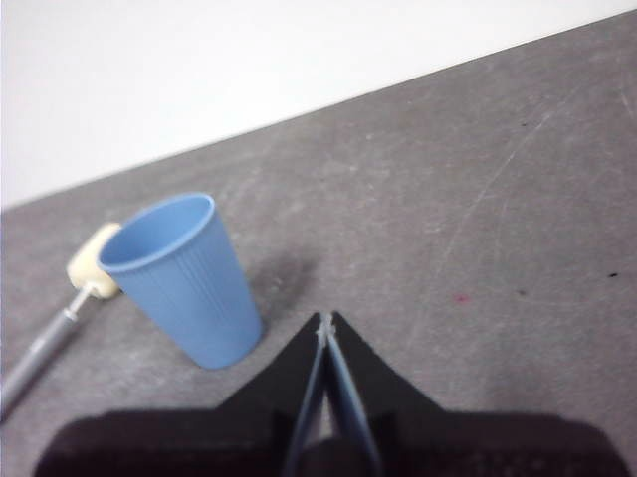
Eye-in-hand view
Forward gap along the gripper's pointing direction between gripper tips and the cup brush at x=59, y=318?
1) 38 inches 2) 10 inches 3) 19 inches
2
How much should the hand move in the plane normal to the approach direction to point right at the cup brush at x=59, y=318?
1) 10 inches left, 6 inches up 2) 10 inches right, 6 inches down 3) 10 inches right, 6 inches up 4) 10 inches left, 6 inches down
4
